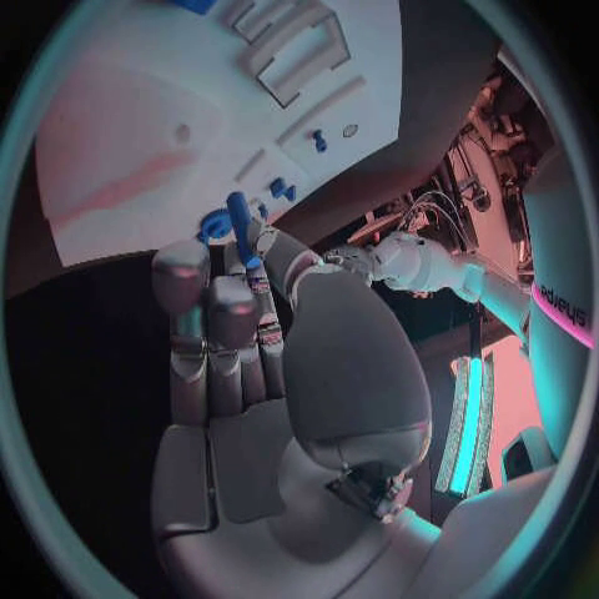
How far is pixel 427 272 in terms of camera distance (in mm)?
330

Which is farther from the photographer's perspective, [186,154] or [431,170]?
[431,170]

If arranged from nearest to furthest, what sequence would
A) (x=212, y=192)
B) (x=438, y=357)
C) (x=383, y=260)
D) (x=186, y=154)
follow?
(x=186, y=154) → (x=212, y=192) → (x=383, y=260) → (x=438, y=357)

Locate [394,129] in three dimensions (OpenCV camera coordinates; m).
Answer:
(0.160, -0.220, 0.191)

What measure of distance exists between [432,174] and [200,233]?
71.4 cm

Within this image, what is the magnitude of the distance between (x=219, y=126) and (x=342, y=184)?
0.29 m

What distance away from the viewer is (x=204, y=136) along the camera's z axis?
0.11 metres

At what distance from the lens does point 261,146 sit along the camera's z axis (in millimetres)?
157

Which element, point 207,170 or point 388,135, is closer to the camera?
point 207,170

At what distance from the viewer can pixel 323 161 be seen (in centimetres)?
22.7

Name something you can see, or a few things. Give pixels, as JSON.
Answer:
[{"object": "rod", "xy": [238, 221]}]

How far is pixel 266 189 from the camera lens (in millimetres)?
237

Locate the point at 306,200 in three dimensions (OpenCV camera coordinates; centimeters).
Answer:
(2.3, -17.1, 34.2)

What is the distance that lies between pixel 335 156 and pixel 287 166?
81mm

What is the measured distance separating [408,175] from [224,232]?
0.53 m

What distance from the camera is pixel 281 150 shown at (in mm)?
174

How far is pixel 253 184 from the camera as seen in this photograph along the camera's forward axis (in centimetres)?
21.3

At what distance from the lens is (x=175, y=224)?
7.67 inches
